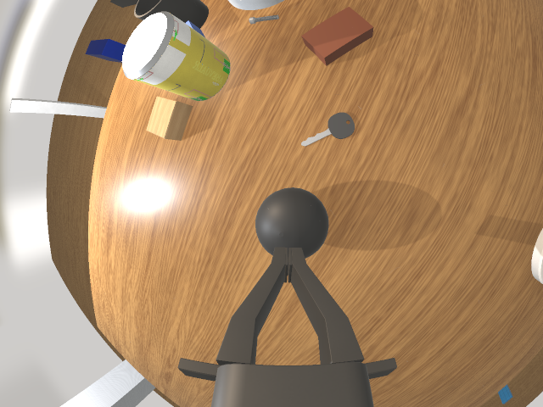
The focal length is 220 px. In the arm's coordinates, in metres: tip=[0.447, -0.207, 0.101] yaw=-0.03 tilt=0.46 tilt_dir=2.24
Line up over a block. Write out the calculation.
Block: pixel (338, 35)
Spot straight below the gripper: (295, 245)
Error right in the picture ~ 0.031 m
Error up in the picture ~ 0.199 m
Picture right, in the arm's axes = (cos(yaw), sin(yaw)) = (cos(-0.03), sin(-0.03)) = (1.000, -0.030)
Picture up, in the arm's axes = (-sin(yaw), cos(yaw)) = (0.030, 1.000)
Move = error right * picture right + error up * picture up = 0.031 * (1.000, -0.030) + 0.199 * (0.030, 1.000) = (0.037, 0.198) m
Goal = tip + move = (0.447, -0.207) + (0.037, 0.198) = (0.484, -0.009) m
Length of the move = sqrt(0.037**2 + 0.198**2) = 0.201 m
Lined up before moving (within 0.02 m)? 0.201 >= 0.02, so no
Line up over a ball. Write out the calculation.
Ball: pixel (292, 221)
Spot straight below the gripper: (295, 245)
Error right in the picture ~ -0.004 m
Error up in the picture ~ 0.019 m
Picture right, in the arm's axes = (cos(yaw), sin(yaw)) = (cos(-0.03), sin(-0.03)) = (1.000, -0.030)
Picture up, in the arm's axes = (-sin(yaw), cos(yaw)) = (0.030, 1.000)
Move = error right * picture right + error up * picture up = -0.004 * (1.000, -0.030) + 0.019 * (0.030, 1.000) = (-0.003, 0.019) m
Goal = tip + move = (0.447, -0.207) + (-0.003, 0.019) = (0.444, -0.188) m
Length of the move = sqrt((-0.003)**2 + 0.019**2) = 0.019 m
Lined up before moving (within 0.02 m)? 0.019 < 0.02, so yes
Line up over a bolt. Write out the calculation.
Bolt: pixel (263, 19)
Spot straight below the gripper: (295, 245)
Error right in the picture ~ -0.055 m
Error up in the picture ~ 0.245 m
Picture right, in the arm's axes = (cos(yaw), sin(yaw)) = (cos(-0.03), sin(-0.03)) = (1.000, -0.030)
Picture up, in the arm's axes = (-sin(yaw), cos(yaw)) = (0.030, 1.000)
Move = error right * picture right + error up * picture up = -0.055 * (1.000, -0.030) + 0.245 * (0.030, 1.000) = (-0.048, 0.247) m
Goal = tip + move = (0.447, -0.207) + (-0.048, 0.247) = (0.399, 0.040) m
Length of the move = sqrt((-0.048)**2 + 0.247**2) = 0.252 m
Lined up before moving (within 0.02 m)? 0.252 >= 0.02, so no
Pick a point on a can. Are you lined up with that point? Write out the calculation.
Can: pixel (175, 58)
Spot straight below the gripper: (295, 245)
Error right in the picture ~ -0.104 m
Error up in the picture ~ 0.159 m
Picture right, in the arm's axes = (cos(yaw), sin(yaw)) = (cos(-0.03), sin(-0.03)) = (1.000, -0.030)
Picture up, in the arm's axes = (-sin(yaw), cos(yaw)) = (0.030, 1.000)
Move = error right * picture right + error up * picture up = -0.104 * (1.000, -0.030) + 0.159 * (0.030, 1.000) = (-0.099, 0.162) m
Goal = tip + move = (0.447, -0.207) + (-0.099, 0.162) = (0.348, -0.045) m
Length of the move = sqrt((-0.099)**2 + 0.162**2) = 0.190 m
Lined up (within 0.02 m)? 0.190 >= 0.02, so no
